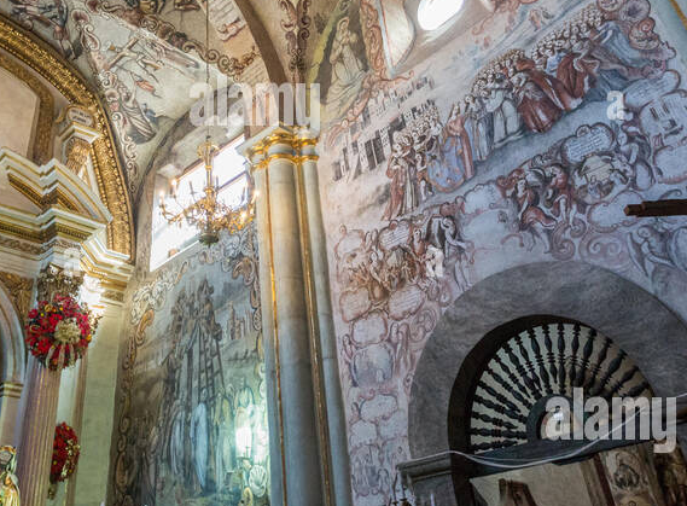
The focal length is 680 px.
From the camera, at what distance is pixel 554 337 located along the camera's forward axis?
617 cm

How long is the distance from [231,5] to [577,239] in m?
5.86

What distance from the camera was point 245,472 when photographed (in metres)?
8.30

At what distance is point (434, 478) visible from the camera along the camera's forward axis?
6.26m

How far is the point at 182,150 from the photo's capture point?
1172 cm

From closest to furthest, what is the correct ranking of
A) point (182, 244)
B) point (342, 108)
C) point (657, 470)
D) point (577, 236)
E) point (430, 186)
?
point (657, 470) → point (577, 236) → point (430, 186) → point (342, 108) → point (182, 244)

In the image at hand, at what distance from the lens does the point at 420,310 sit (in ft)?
23.3

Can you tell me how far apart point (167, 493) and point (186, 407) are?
1.09m

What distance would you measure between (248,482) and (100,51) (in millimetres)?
7938

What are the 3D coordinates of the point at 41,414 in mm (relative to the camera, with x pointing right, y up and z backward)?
(-4439, -2333, -9845)

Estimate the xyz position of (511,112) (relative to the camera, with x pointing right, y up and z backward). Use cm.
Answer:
(162, 141, -687)

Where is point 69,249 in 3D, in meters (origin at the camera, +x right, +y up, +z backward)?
(-4.72, 0.07, -11.24)

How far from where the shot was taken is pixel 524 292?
625 centimetres

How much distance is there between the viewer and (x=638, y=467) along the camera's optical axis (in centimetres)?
524

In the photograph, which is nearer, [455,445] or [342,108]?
[455,445]

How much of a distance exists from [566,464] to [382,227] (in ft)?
10.1

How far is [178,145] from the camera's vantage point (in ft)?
38.8

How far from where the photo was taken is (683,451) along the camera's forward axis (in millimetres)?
5007

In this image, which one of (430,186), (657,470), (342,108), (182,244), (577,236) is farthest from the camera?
(182,244)

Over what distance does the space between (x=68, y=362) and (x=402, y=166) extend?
6.10 meters

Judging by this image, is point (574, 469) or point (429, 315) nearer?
point (574, 469)

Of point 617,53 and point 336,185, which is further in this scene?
point 336,185

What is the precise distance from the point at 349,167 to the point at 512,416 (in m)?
3.56
